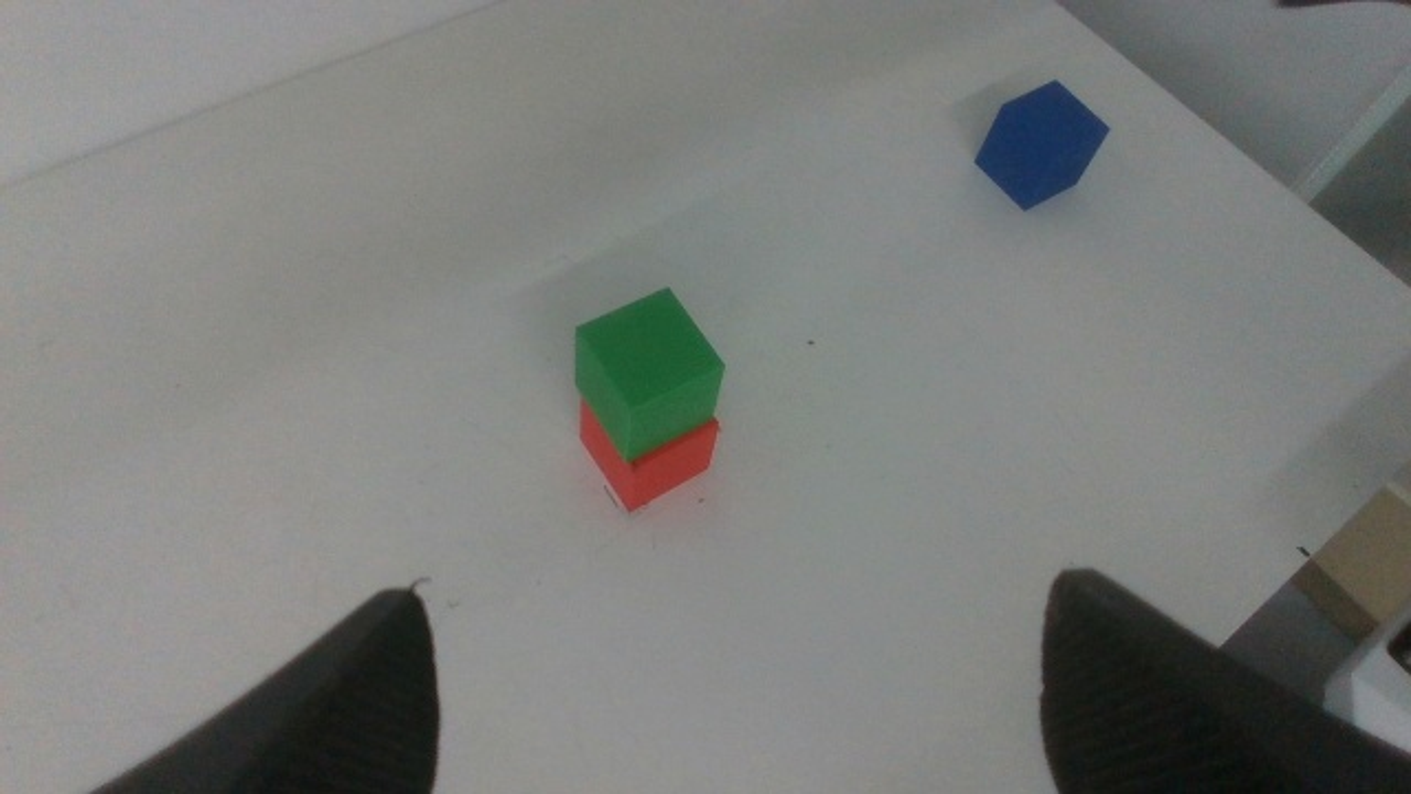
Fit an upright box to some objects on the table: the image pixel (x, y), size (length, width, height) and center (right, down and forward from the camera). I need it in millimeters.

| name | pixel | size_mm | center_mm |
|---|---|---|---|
| blue cube | [1039, 144] | [59, 47, 49] | [210, -157, 631] |

